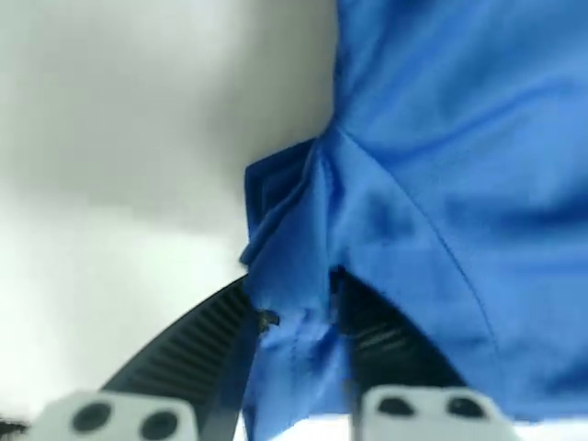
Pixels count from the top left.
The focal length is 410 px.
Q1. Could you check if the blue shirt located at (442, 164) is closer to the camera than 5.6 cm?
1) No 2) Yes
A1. 1) No

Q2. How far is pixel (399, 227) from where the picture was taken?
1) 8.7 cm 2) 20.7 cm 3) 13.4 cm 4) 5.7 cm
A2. 3) 13.4 cm

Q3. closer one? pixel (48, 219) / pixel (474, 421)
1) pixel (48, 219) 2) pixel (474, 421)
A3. 2) pixel (474, 421)

